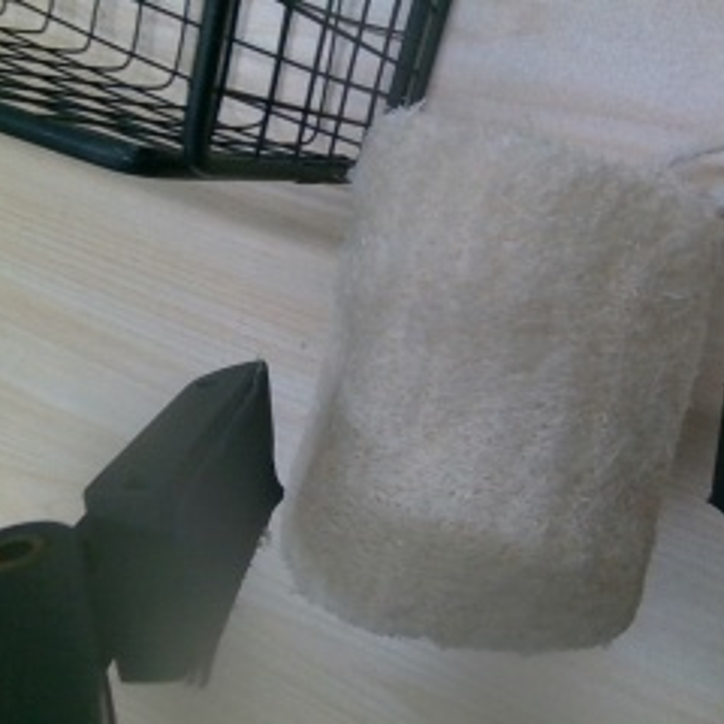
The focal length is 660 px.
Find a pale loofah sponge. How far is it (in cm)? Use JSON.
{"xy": [508, 396], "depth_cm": 7.4}
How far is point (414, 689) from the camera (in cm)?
18.2
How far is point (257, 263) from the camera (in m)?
0.16
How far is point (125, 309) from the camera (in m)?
0.18
